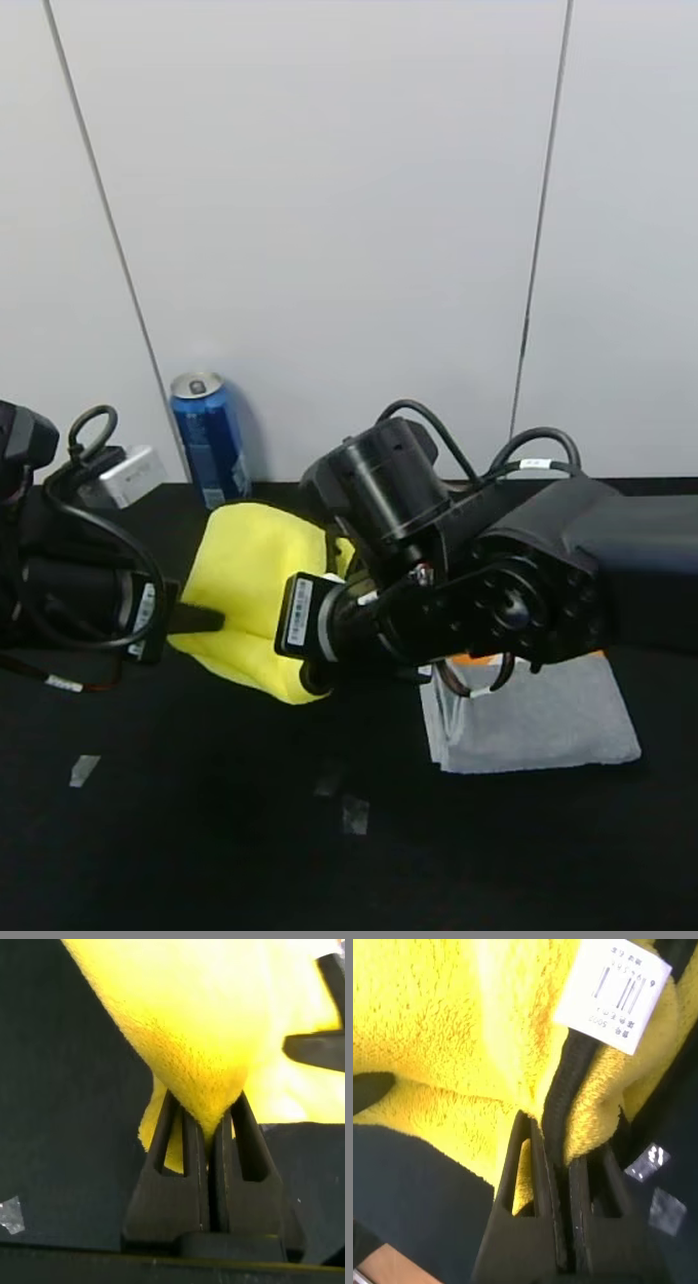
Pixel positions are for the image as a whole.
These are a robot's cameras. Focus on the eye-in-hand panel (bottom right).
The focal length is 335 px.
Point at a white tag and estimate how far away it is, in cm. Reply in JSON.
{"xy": [613, 992], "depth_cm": 7.9}
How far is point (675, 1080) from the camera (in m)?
0.195
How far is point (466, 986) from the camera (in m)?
0.103
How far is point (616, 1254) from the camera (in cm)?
6.6
